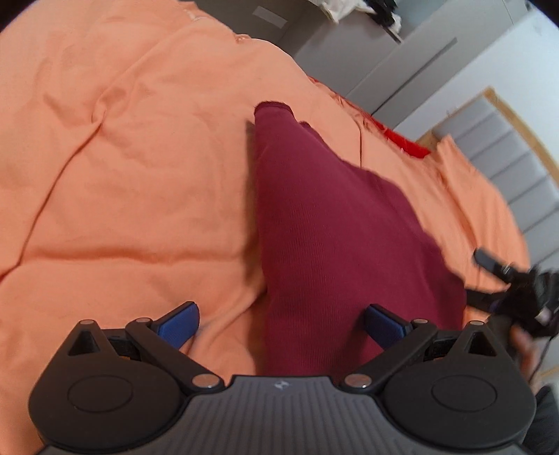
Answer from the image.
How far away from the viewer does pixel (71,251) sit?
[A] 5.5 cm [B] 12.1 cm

B

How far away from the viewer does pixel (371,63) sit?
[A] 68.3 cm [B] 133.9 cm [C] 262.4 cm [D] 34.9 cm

B

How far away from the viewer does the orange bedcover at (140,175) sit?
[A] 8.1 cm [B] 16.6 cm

B

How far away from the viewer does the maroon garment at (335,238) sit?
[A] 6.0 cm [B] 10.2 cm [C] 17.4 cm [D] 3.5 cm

C

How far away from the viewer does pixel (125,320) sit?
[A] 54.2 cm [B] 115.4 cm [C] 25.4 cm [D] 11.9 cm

D

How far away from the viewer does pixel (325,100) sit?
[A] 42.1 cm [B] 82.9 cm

A

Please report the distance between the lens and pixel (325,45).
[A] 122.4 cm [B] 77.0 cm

A

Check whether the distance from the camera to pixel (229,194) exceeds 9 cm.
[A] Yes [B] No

A

